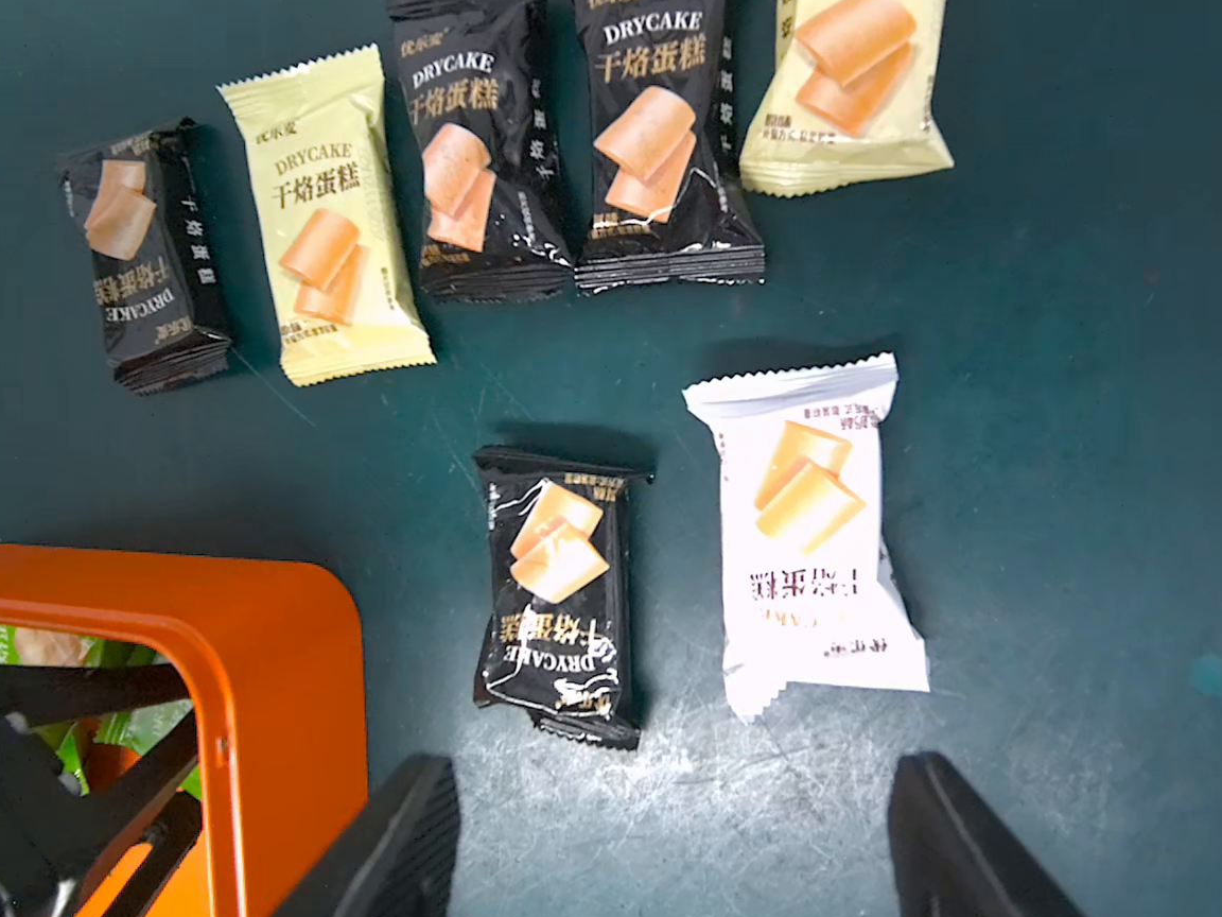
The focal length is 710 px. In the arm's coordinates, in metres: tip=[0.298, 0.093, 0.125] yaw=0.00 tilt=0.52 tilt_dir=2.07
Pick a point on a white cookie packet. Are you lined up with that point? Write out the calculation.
White cookie packet: at (815, 605)
Going straight down, the gripper lands at: (741, 600)
Gap right in the image: about 0.020 m
Gap up in the image: about 0.000 m
Image right, in the arm's axes = (cos(yaw), sin(yaw)) = (cos(0.00), sin(0.00)) = (1.000, 0.000)
Image up, in the arm's axes = (-sin(yaw), cos(yaw)) = (0.000, 1.000)
Move = gap right * image right + gap up * image up = 0.020 * (1.000, 0.000) + 0.000 * (0.000, 1.000) = (0.020, 0.000) m
Target = tip + move = (0.298, 0.093) + (0.020, 0.000) = (0.318, 0.093) m
Length of the move = sqrt(0.020^2 + 0.000^2) = 0.02000 m
Lined up (within 0.02 m)? 0.02000 >= 0.02, so no
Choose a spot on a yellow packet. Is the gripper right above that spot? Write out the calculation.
Yellow packet: at (306, 114)
Going straight down, the gripper lands at: (741, 600)
Gap right in the image: about -0.138 m
Gap up in the image: about 0.134 m
Image right, in the arm's axes = (cos(yaw), sin(yaw)) = (cos(0.00), sin(0.00)) = (1.000, 0.000)
Image up, in the arm's axes = (-sin(yaw), cos(yaw)) = (0.000, 1.000)
Move = gap right * image right + gap up * image up = -0.138 * (1.000, 0.000) + 0.134 * (0.000, 1.000) = (-0.138, 0.134) m
Target = tip + move = (0.298, 0.093) + (-0.138, 0.134) = (0.160, 0.227) m
Length of the move = sqrt((-0.138)^2 + 0.134^2) = 0.192 m
Lined up (within 0.02 m)? 0.192 >= 0.02, so no
